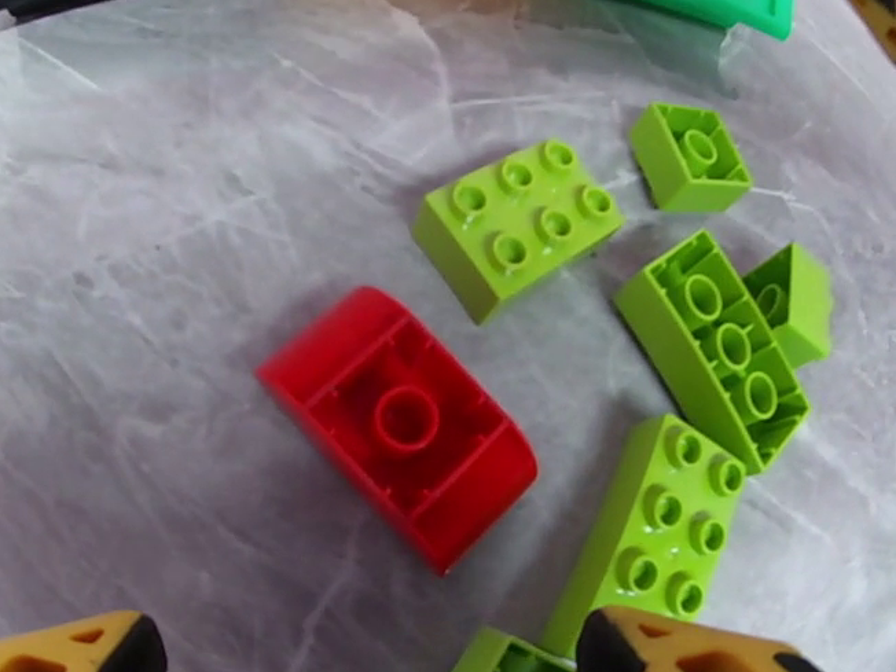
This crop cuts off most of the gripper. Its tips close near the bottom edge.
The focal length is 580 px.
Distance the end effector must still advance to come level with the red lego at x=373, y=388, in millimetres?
The axial distance from the jaws to the red lego at x=373, y=388 is 46 mm.

